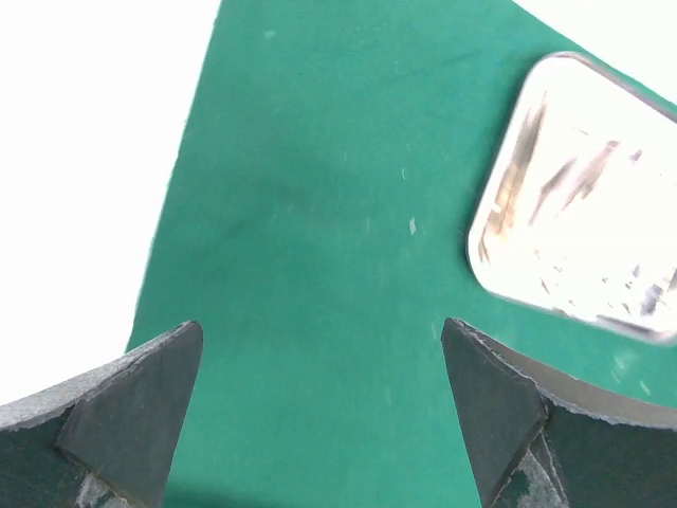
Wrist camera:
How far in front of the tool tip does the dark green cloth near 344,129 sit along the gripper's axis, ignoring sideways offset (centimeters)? For the fingertips to be even with the dark green cloth near 344,129, the arm must advance 13.1cm.
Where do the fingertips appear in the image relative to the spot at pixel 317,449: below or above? In the image, the fingertips are above the spot at pixel 317,449.
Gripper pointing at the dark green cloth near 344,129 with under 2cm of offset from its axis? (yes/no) Yes
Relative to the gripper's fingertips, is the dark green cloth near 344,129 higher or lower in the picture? In the picture, the dark green cloth near 344,129 appears higher than the gripper's fingertips.
